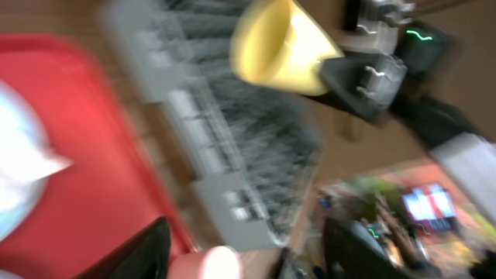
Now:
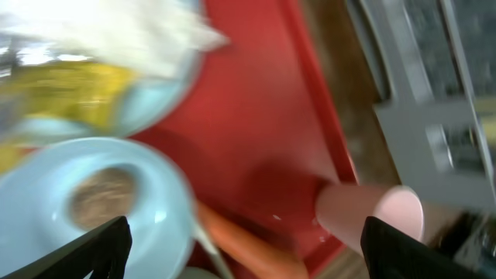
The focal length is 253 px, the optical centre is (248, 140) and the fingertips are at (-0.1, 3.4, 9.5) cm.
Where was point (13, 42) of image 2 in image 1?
out of view
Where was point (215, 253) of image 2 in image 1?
out of view
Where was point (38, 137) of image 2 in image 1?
out of view
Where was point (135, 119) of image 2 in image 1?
out of view
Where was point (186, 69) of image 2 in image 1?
[29, 194]
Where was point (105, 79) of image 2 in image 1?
out of view
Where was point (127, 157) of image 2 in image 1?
out of view
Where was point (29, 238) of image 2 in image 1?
out of view
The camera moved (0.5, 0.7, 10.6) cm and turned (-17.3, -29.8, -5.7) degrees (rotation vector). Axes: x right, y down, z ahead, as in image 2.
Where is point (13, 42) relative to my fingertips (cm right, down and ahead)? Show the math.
Same point in image 1: out of view, so can't triangulate
Depth by eye: about 14.9 cm
Right of the camera: about -14.0 cm
Down from the camera: about -5.9 cm
From the fingertips = (right, down, depth) - fingertips = (-14.0, -5.9, 14.9) - (-0.1, 3.4, 9.5) = (-13.9, -9.3, 5.4) cm
Between the fingers? no
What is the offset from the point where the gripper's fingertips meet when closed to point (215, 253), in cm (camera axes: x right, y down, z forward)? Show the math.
Same point in image 1: out of view, so can't triangulate
Depth by eye: about 22.1 cm
Right of the camera = (x - centre x) * depth / focal length = (215 - 248) * 22.1 / 253 = -2.9 cm
Down from the camera = (y - centre y) * depth / focal length = (253 - 140) * 22.1 / 253 = 9.9 cm
From the fingertips = (right, down, depth) - fingertips = (-2.9, 9.9, 22.1) - (-0.1, 3.4, 9.5) = (-2.8, 6.5, 12.6) cm
Between the fingers? no
